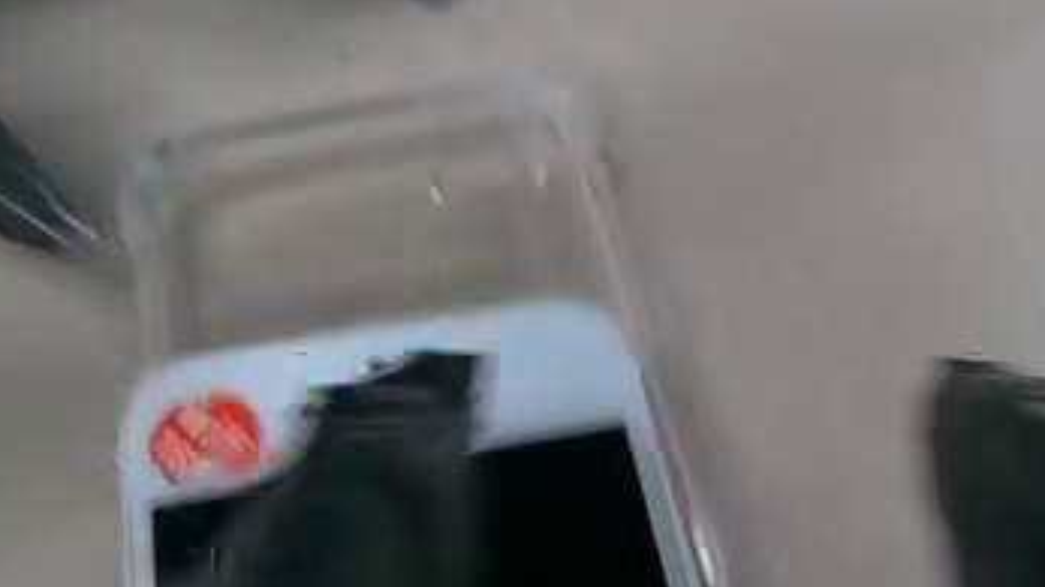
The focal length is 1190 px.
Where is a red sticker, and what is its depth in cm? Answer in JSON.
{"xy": [212, 428], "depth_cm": 12.9}
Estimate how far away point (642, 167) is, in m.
0.163
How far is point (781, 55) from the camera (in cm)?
17.3
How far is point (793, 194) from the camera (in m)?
0.162
